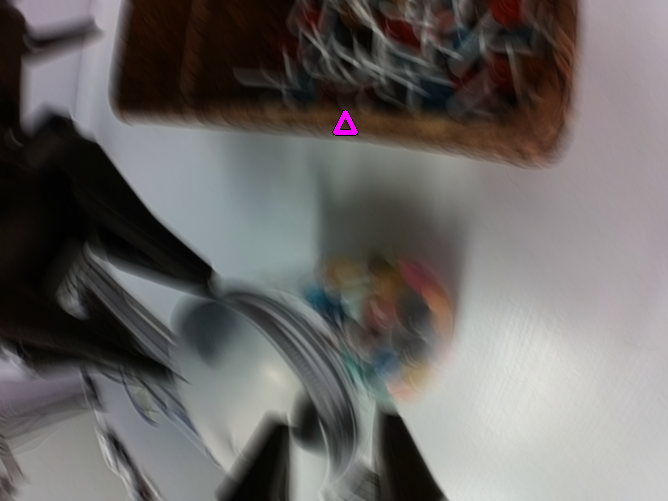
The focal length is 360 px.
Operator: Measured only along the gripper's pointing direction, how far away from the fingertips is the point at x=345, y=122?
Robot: 4.7 centimetres
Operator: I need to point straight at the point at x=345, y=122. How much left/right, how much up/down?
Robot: right: 0.7 centimetres, up: 7.7 centimetres
